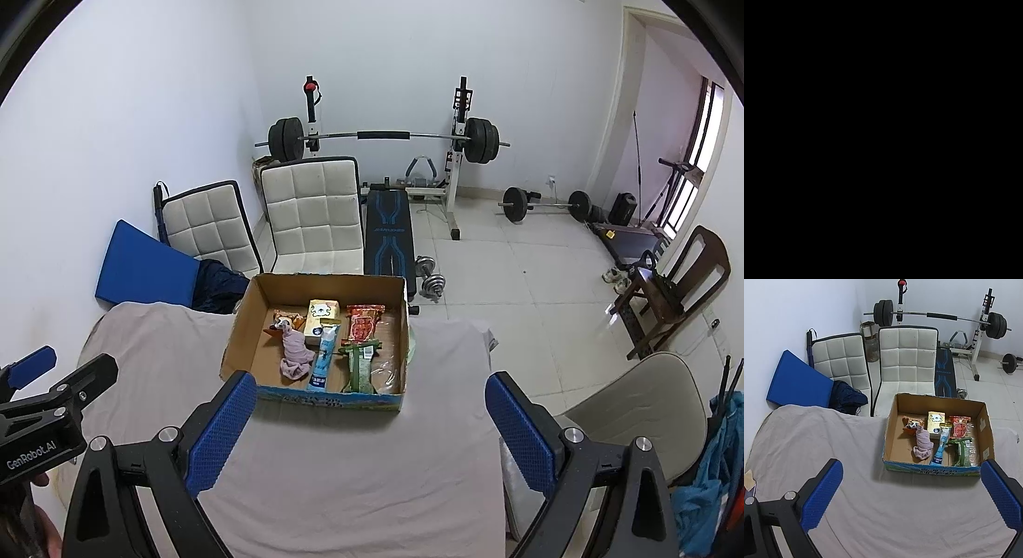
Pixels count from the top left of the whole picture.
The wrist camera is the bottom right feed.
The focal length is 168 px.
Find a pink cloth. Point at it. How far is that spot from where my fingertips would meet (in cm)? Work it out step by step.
Where the fingertips would meet: pixel (908, 453), depth ≈ 13.1 cm
Pink cloth: pixel (923, 446), depth ≈ 51.4 cm
Ahead = object depth - fingertip depth = 51.4 - 13.1 = 38.3 cm
Right of the fingertips ≈ 4.8 cm
Down from the fingertips ≈ 7.9 cm
Straight-line distance = sqrt(ahead^2 + right^2 + down^2) = sqrt(38.3^2 + 4.8^2 + 7.9^2) = 39.4 cm
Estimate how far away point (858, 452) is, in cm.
53.9
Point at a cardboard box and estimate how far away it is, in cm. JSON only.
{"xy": [985, 427], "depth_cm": 52.8}
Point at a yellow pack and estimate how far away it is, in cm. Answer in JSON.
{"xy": [936, 424], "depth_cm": 56.4}
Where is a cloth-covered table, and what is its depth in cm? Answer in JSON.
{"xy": [882, 512], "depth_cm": 41.9}
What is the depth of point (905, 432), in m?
0.590
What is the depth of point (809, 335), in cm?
84.3
